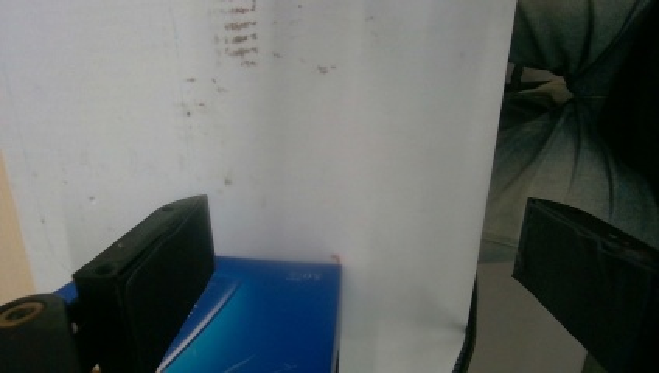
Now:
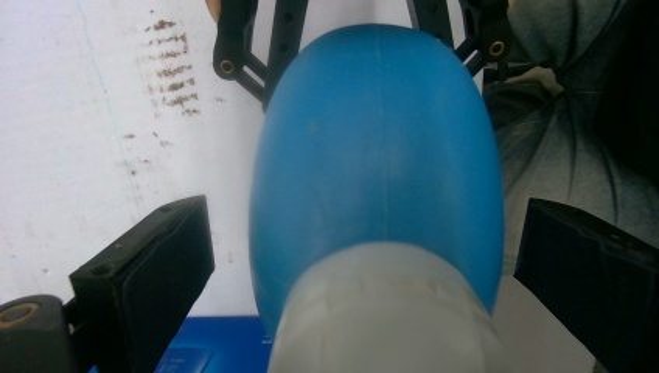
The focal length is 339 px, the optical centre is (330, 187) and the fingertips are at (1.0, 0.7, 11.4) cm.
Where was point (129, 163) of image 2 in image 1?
[186, 105]
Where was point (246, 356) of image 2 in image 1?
[272, 289]
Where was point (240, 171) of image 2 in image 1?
[284, 121]
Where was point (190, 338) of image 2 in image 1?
[220, 269]
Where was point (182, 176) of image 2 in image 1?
[232, 121]
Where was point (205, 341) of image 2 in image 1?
[234, 272]
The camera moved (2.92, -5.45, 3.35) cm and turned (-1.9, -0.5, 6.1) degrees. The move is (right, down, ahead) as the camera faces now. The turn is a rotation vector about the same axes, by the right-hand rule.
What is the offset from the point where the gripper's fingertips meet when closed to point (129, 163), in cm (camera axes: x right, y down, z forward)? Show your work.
Match in image 1: (186, 105)
Lens distortion: small
Corrected for the turn = (186, 105) rotated by (1.9, 0.5, -6.1) degrees = (180, 109)
Disparity in y = 109 - 163 = -54 px
Pixels from centre = 109 - 187 = -78 px
Depth = (focal length × move down - pixels from centre × move ahead) / disparity = (339 × (-5.45) - (-78) × 3.35) / (-54) = (-1847.55 - (-261.3)) / (-54) = -1586.25 / (-54) = 29.4 cm
Right of the camera = (x - centre x) × depth / focal length = (129 - 330) × 29.4 / 339 = -17.4 cm
Down from the camera = (y - centre y) × depth / focal length = (163 - 187) × 29.4 / 339 = -2.1 cm
Offset = (right, down, depth) - fingertips = (-17.4, -2.1, 29.4) - (1.0, 0.7, 11.4) = (-18.4, -2.8, 18.0) cm
Is that point where the fingertips would close? no
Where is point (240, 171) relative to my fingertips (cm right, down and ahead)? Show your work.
Match in image 1: (284, 121)
Lens distortion: small
Corrected for the turn = (284, 121) rotated by (1.9, 0.5, -6.1) degrees = (279, 115)
Disparity in y = 115 - 171 = -56 px
Pixels from centre = 115 - 187 = -72 px
Depth = (focal length × move down - pixels from centre × move ahead) / disparity = (339 × (-5.45) - (-72) × 3.35) / (-56) = (-1847.55 - (-241.2)) / (-56) = -1606.35 / (-56) = 28.7 cm
Right of the camera = (x - centre x) × depth / focal length = (240 - 330) × 28.7 / 339 = -7.6 cm
Down from the camera = (y - centre y) × depth / focal length = (171 - 187) × 28.7 / 339 = -1.4 cm
Offset = (right, down, depth) - fingertips = (-7.6, -1.4, 28.7) - (1.0, 0.7, 11.4) = (-8.6, -2.1, 17.3) cm
Is that point where the fingertips would close? no
